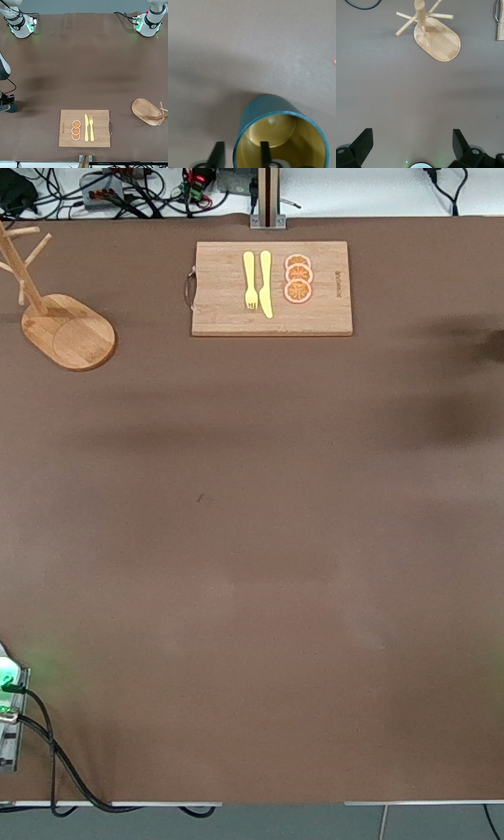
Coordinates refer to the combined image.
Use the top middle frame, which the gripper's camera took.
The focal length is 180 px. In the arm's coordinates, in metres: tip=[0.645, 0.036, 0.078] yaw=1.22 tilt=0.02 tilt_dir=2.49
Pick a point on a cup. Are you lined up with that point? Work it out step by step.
Cup: at (265, 110)
Spot straight below the gripper: (241, 151)
Error right in the image ≈ 0.020 m
Error up in the image ≈ 0.037 m
Image right, in the arm's axes = (cos(yaw), sin(yaw)) = (cos(1.22), sin(1.22)) = (0.344, 0.939)
Image up, in the arm's axes = (-sin(yaw), cos(yaw)) = (-0.939, 0.344)
Move = error right · image right + error up · image up = 0.020 · (0.344, 0.939) + 0.037 · (-0.939, 0.344) = (-0.028, 0.032) m
Goal = tip + move = (0.645, 0.036) + (-0.028, 0.032) = (0.617, 0.068) m
Length of the move = √((-0.028)² + 0.032²) = 0.043 m
Lined up (within 0.02 m)? 0.043 ≥ 0.02, so no
